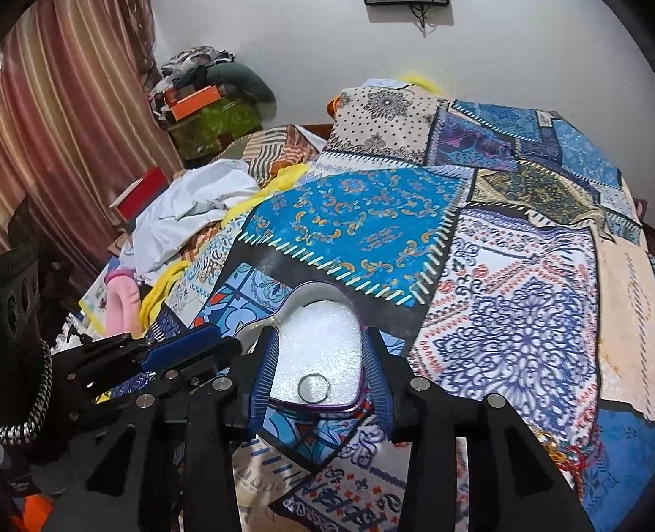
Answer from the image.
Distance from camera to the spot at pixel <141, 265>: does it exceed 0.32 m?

yep

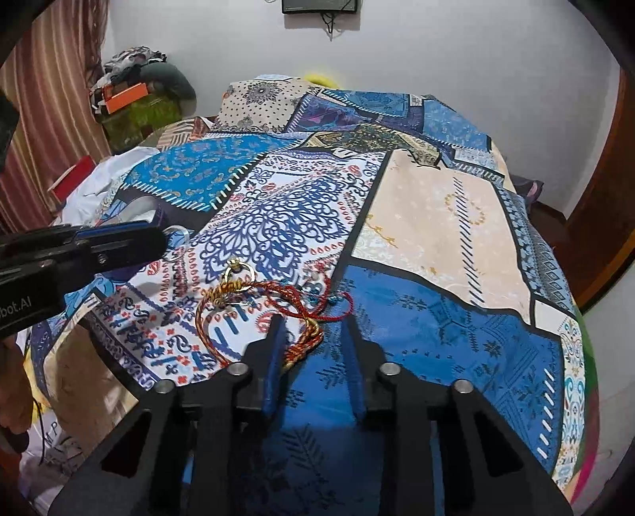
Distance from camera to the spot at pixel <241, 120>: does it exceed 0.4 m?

yep

